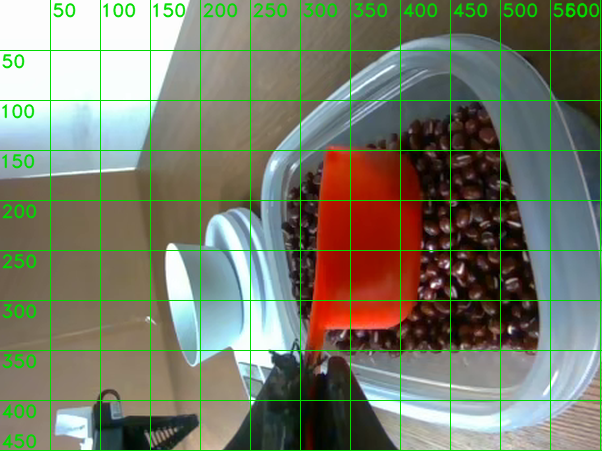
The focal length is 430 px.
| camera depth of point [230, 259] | 41 centimeters |
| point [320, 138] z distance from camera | 19 centimeters |
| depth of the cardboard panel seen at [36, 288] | 108 centimeters |
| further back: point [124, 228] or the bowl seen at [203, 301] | Point [124, 228] |
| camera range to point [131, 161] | 116 centimeters |
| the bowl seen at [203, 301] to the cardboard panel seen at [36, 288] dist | 92 centimeters |
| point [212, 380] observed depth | 73 centimeters |
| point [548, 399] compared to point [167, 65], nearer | Point [548, 399] |
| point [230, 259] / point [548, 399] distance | 34 centimeters |
